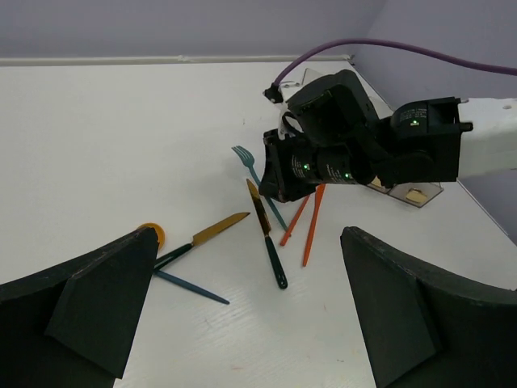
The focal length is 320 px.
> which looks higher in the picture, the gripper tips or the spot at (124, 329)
In the picture, the gripper tips appear higher than the spot at (124, 329).
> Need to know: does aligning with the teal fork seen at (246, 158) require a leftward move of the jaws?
yes
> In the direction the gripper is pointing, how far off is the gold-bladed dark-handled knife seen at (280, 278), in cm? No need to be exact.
11 centimetres more.
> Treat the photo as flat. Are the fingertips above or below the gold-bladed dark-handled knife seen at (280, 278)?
In the photo, the fingertips are above the gold-bladed dark-handled knife seen at (280, 278).
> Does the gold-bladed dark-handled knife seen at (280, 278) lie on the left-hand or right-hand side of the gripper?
Right, no doubt.
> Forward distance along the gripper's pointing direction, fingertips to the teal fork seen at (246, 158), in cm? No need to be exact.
33 centimetres forward.
